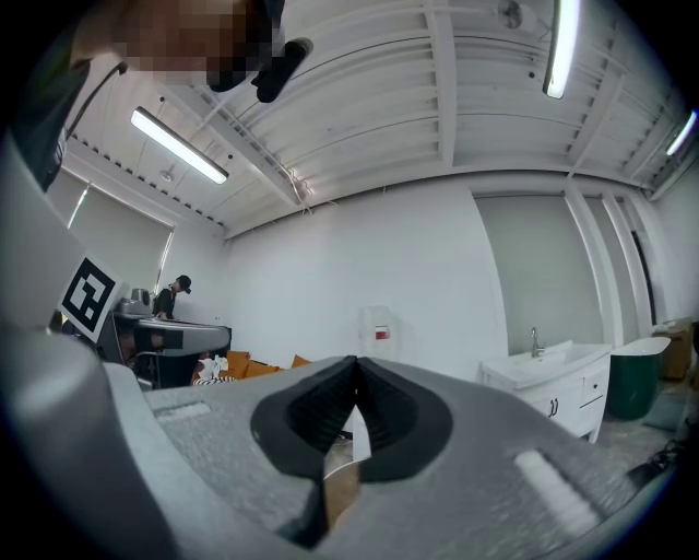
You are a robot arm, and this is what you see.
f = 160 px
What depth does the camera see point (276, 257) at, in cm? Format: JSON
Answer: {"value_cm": 224.3}
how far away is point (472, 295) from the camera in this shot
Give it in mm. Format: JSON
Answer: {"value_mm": 1268}
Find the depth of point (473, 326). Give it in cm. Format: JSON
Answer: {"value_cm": 119.5}
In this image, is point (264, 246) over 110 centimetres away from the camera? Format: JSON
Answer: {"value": true}
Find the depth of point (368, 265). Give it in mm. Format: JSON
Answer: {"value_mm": 1708}
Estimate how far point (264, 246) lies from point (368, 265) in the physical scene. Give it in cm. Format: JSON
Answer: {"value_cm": 176.3}
